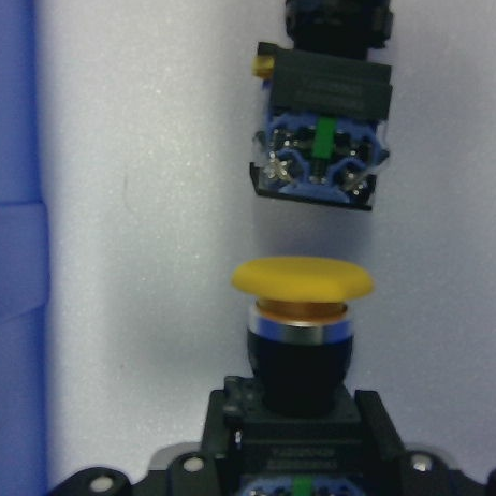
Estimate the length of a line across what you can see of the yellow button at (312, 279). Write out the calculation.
Actual size ≈ 4.1 cm
Edge pixels: (232, 279), (372, 279)
Apparent size = 372 - 232 = 140 px
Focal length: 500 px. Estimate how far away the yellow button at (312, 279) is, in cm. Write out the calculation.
Distance = focal length * actual size / apparent size = 500 * 4.1 / 140 = 14.6 cm
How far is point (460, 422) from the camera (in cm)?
17.4
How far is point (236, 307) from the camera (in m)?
0.167
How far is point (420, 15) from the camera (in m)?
0.159
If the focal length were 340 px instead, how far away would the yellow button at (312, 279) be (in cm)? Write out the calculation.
Distance = focal length * actual size / apparent size = 340 * 4.1 / 140 = 10.0 cm
